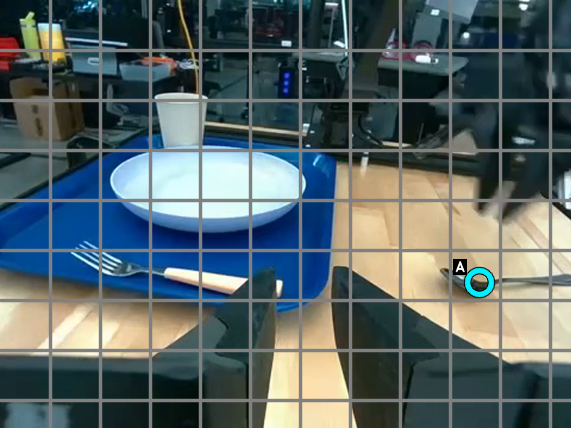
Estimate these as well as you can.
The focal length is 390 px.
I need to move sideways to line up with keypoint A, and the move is 7.9 inches right.
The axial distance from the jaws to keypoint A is 9.5 inches.
